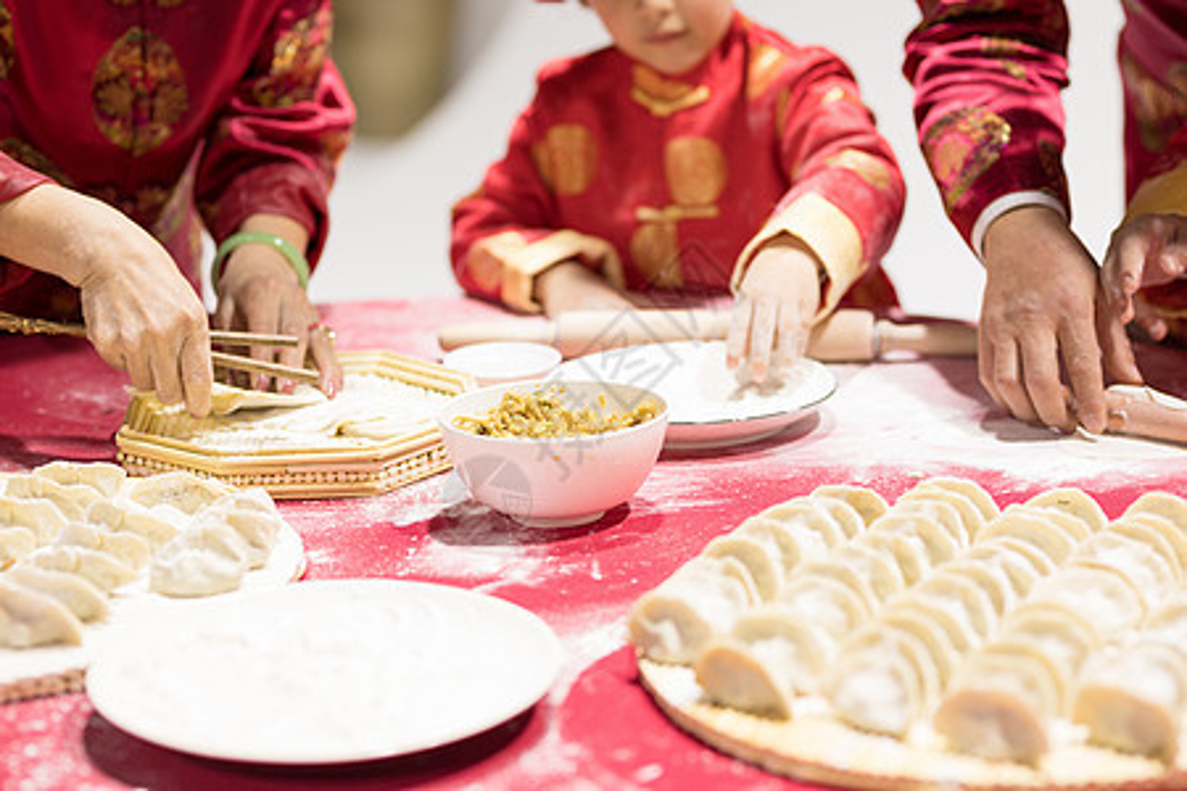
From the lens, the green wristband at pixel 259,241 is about 1.56 meters away.
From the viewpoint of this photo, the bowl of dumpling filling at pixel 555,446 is 1.15 meters away.
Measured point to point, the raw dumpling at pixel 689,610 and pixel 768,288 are 0.50 meters apart.
